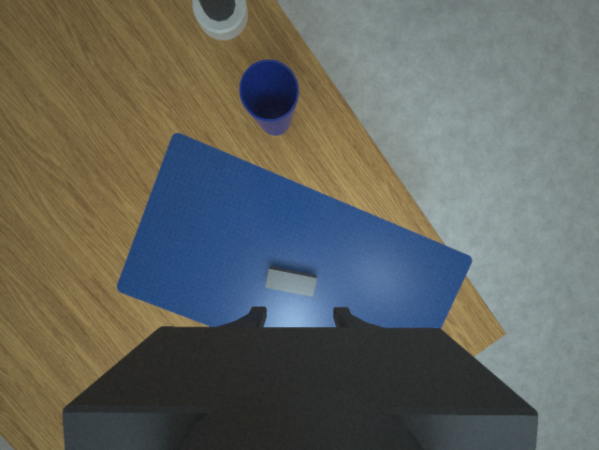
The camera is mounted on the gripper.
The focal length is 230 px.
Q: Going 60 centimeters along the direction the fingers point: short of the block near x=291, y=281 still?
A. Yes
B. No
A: B. No
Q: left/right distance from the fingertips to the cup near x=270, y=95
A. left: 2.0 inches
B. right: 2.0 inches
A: A. left: 2.0 inches
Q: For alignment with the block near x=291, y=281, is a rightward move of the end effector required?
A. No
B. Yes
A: A. No
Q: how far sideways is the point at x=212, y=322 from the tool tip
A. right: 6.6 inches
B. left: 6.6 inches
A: B. left: 6.6 inches
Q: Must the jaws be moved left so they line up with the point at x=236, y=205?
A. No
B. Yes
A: B. Yes
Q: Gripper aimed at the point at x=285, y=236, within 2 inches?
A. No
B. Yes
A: B. Yes
